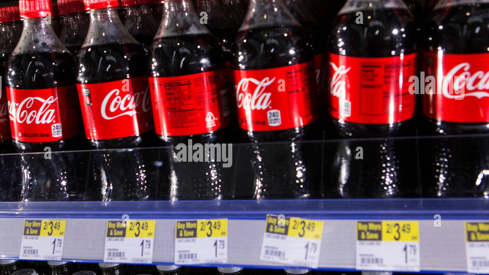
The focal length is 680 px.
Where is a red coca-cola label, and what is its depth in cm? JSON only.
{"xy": [472, 86], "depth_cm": 50.3}
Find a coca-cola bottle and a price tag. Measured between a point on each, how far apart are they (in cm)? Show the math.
Coca-cola bottle: at (469, 79), depth ≈ 50.3 cm
Price tag: at (388, 246), depth ≈ 51.0 cm
Difference in the image plane ≈ 13.8 cm
Depth difference = 51.0 - 50.3 = 0.7 cm
Straight-line distance = √(difference in the image plane² + depth difference²) = √(13.8² + 0.7²) = 13.8 cm
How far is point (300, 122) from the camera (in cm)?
57.2
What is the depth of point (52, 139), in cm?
65.8
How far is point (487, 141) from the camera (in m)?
0.503
